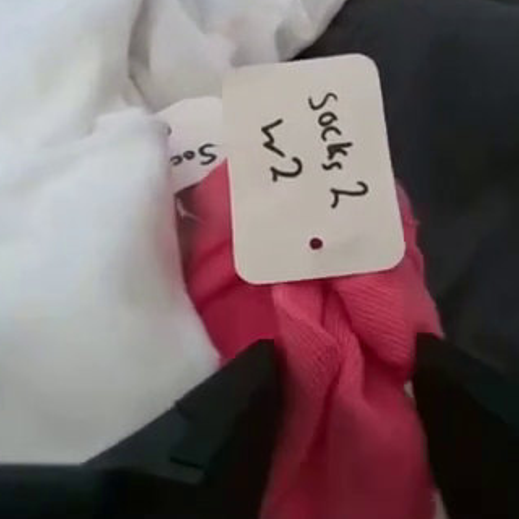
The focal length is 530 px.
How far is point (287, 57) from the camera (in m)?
0.17
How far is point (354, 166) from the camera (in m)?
0.11
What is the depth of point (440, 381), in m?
0.09
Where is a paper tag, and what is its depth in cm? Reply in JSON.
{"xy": [315, 172], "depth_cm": 10.7}
